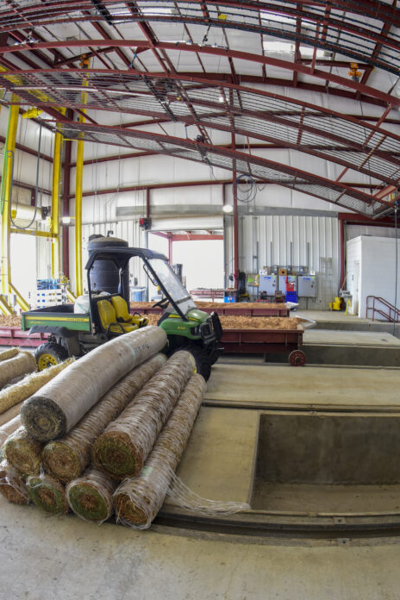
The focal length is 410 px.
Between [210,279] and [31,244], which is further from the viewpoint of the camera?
[210,279]

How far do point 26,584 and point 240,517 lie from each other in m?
1.45

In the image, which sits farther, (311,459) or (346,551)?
(311,459)

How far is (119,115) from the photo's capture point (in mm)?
19429

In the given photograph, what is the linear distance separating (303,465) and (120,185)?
59.9 ft

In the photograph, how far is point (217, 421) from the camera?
4433 millimetres

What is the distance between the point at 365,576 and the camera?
237 centimetres

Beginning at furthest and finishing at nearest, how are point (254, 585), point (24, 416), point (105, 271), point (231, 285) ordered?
1. point (231, 285)
2. point (105, 271)
3. point (24, 416)
4. point (254, 585)

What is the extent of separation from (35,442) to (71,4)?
7.65 meters

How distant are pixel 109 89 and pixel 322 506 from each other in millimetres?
10671

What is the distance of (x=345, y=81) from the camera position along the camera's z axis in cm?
858

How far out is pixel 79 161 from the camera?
16.1 meters

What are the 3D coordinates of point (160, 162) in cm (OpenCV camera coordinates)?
(-189, -639, 2002)

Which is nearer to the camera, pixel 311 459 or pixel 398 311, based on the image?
pixel 311 459

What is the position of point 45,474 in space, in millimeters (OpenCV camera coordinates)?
(-1139, 1287, 2819)

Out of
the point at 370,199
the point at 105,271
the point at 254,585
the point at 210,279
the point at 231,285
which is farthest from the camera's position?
the point at 210,279

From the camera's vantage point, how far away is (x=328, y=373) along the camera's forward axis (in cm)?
669

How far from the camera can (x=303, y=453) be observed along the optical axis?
4784 mm

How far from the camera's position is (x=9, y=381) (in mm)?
5053

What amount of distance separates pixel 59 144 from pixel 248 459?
14468 mm

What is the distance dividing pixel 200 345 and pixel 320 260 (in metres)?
14.4

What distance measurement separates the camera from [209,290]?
58.1ft

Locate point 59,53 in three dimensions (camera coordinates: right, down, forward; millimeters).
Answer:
(-5143, -8897, 15737)
